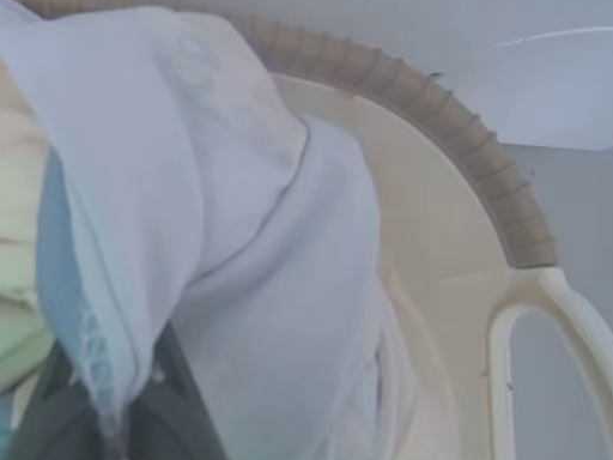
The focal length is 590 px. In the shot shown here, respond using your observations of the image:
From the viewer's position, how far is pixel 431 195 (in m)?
0.172

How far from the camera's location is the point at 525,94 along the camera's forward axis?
30.6 centimetres

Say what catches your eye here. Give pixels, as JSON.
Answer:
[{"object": "pale blue garment", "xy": [193, 177]}]

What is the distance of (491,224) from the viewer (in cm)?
16.7

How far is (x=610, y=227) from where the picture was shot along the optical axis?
415 mm

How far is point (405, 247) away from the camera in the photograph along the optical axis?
7.02 inches

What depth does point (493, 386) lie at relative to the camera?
0.561 ft

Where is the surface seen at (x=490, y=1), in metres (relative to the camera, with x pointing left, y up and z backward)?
(-0.057, 0.074, -0.207)

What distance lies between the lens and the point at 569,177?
408 mm

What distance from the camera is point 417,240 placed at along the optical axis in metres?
0.176
